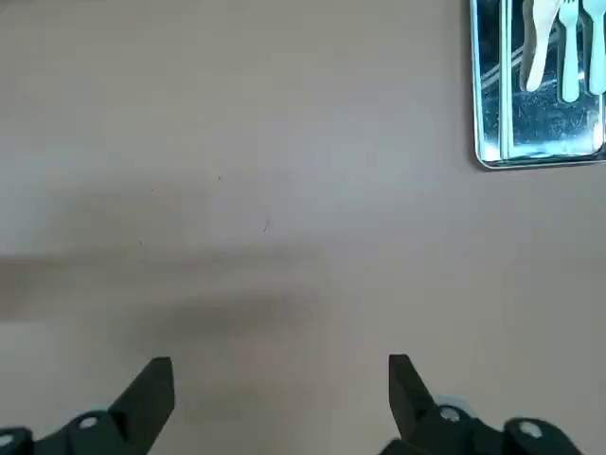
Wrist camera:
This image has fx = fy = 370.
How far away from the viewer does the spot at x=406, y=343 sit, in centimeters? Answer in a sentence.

In camera coordinates, the spot at x=406, y=343 has a depth of 55.1 centimeters.

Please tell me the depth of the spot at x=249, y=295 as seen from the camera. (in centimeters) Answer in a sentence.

From the lens, the spot at x=249, y=295 is about 55.1 centimeters away.

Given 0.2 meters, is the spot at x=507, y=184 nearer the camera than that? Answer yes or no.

No

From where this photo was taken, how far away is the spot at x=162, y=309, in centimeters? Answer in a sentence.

The depth of the spot at x=162, y=309 is 55.5 centimeters.

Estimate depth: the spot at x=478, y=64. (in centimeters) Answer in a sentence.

The distance between the lens and the spot at x=478, y=64 is 51.9 centimeters.

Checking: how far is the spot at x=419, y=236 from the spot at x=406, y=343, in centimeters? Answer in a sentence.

The straight-line distance between the spot at x=419, y=236 and the spot at x=406, y=343 is 16.3 centimeters.

